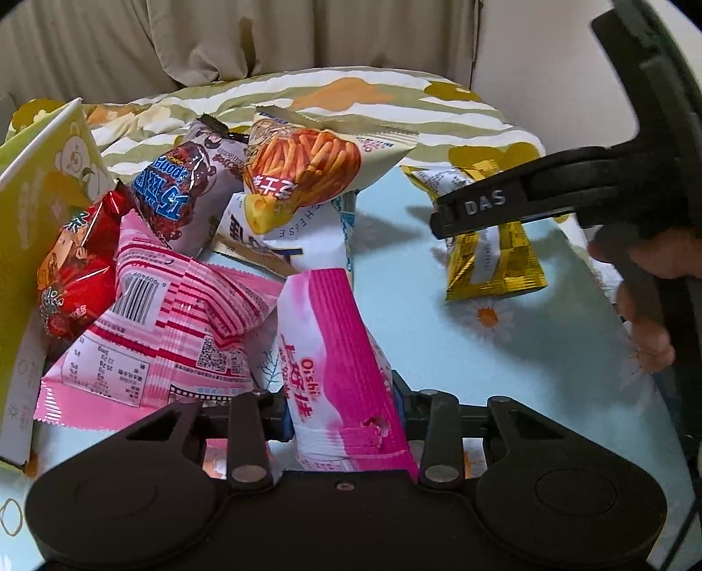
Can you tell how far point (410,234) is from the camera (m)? roughly 0.227m
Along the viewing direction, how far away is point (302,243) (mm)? roughly 180mm
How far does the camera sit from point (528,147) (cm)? roughly 58.6cm
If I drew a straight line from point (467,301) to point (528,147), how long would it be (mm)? roughly 627mm
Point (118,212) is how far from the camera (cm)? roughly 16.1cm
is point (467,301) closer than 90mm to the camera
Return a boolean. false
